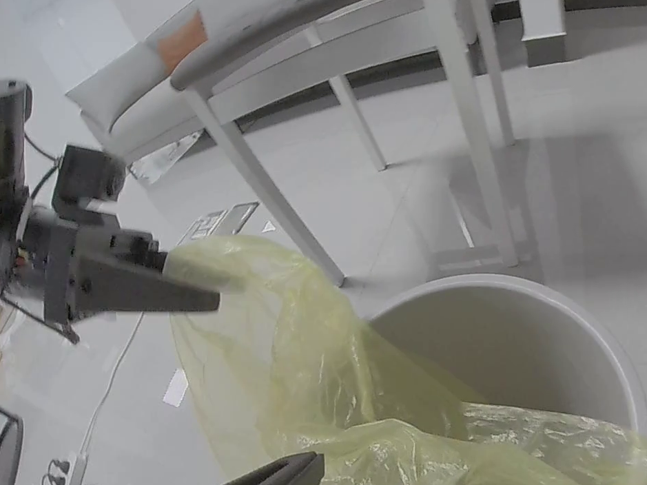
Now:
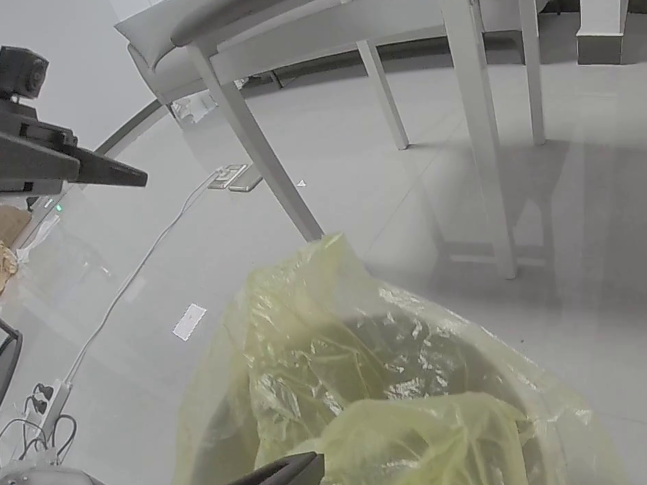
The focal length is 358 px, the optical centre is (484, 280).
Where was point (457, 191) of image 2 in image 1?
[443, 199]
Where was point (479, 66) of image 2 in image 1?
[470, 80]
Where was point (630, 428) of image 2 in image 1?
[646, 370]
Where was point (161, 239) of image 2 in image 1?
hidden
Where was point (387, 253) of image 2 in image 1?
[391, 265]
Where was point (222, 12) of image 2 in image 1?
[224, 55]
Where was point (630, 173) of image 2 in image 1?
[596, 157]
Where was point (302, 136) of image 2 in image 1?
[277, 174]
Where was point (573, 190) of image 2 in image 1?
[549, 180]
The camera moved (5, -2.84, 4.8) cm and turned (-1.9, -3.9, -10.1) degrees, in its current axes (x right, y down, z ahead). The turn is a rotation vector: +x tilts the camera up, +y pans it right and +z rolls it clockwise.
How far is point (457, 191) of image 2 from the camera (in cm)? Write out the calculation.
In image 1: (443, 199)
Lens distortion: small
Corrected for the turn = (443, 199) rotated by (1.9, 3.9, 10.1) degrees = (483, 183)
Disparity in x = 483 − 457 = 26 px
Pixels from centre = 483 − 484 = -1 px
Depth = (focal length × move right − pixels from centre × move ahead) ÷ disparity = (358 × 5 − (-1) × 4.8) ÷ 26 = (1790 − (-4.8)) ÷ 26 = 1794.8 ÷ 26 = 69.0 cm
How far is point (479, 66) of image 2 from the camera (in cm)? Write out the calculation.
In image 1: (470, 80)
Lens distortion: too large to triangulate
Depth ≈ 29.6 cm
